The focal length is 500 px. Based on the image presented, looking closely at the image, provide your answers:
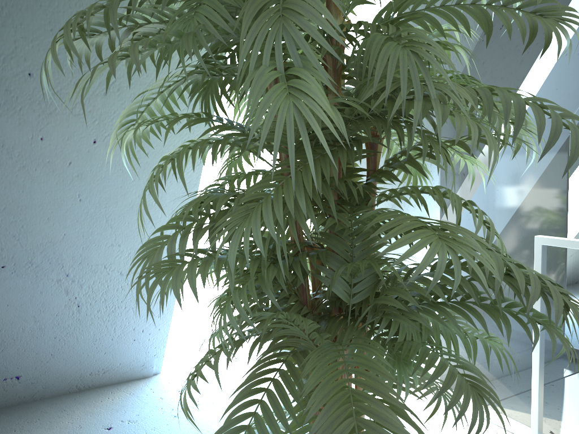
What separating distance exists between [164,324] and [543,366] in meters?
1.71

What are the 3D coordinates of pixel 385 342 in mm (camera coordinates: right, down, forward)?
(175, 229, 912)

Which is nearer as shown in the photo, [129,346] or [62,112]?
[62,112]

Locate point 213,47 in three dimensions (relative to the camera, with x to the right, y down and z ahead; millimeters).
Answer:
(-139, -308, 913)

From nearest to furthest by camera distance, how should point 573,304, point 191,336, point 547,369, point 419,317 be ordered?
point 573,304, point 419,317, point 547,369, point 191,336

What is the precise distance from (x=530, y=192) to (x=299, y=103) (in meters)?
1.61

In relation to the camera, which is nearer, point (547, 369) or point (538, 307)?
point (538, 307)

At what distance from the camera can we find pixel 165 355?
301cm

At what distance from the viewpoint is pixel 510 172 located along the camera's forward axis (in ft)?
6.64

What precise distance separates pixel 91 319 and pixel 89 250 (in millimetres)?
439

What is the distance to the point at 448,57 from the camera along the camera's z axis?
64cm

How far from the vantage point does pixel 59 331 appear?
2.25m

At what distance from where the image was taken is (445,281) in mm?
841

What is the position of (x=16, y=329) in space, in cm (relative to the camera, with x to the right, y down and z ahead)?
(-116, 48, 214)

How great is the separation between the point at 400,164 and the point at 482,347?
1.57 m

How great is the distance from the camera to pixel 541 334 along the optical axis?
5.97 feet

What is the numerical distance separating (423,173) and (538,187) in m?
1.24

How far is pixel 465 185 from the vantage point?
2234mm

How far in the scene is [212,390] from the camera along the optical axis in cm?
258

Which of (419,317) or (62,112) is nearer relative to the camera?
(419,317)

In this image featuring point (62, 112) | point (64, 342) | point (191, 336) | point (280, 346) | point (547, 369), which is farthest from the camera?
point (191, 336)

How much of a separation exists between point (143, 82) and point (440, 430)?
71.7 inches

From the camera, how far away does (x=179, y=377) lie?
9.04ft
